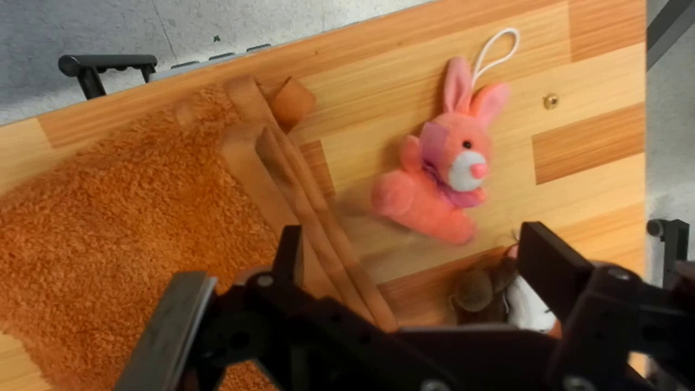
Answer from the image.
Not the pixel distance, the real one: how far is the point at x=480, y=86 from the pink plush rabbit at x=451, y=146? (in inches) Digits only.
1.4
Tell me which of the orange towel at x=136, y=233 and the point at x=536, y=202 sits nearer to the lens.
orange towel at x=136, y=233
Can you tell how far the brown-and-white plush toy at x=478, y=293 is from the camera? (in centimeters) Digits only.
22.0
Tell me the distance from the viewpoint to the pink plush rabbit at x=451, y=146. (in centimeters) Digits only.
18.8
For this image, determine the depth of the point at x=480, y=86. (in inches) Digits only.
7.7
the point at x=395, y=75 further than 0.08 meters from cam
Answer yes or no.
yes
